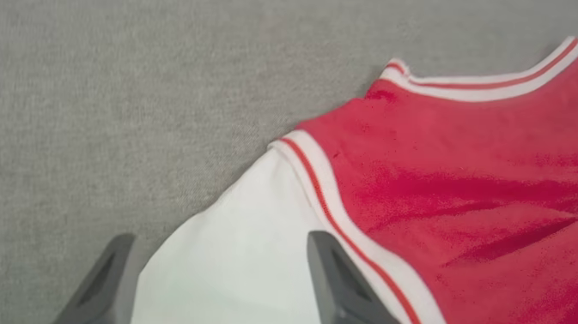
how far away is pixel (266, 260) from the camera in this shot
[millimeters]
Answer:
Approximately 188 millimeters.
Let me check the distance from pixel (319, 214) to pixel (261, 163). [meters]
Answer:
I'd say 0.038 meters.
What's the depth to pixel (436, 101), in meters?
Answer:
0.264 meters or so.
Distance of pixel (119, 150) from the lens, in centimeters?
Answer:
20.6 centimeters from the camera.
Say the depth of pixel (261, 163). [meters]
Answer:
It's about 0.211 meters away.
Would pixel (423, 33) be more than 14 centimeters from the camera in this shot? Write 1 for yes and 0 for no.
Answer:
1
